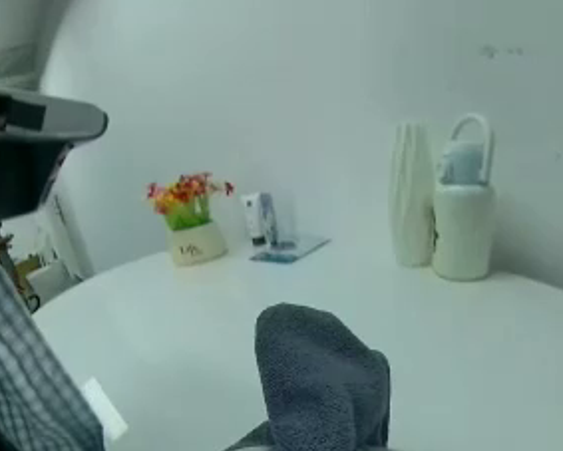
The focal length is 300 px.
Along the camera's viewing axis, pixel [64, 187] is 269.6 cm out.
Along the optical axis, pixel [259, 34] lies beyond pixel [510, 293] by 33.8 cm.
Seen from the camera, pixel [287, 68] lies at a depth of 62.7 cm.
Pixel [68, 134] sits 21.4 cm from the camera.
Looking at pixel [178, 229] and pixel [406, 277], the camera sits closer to pixel [406, 277].
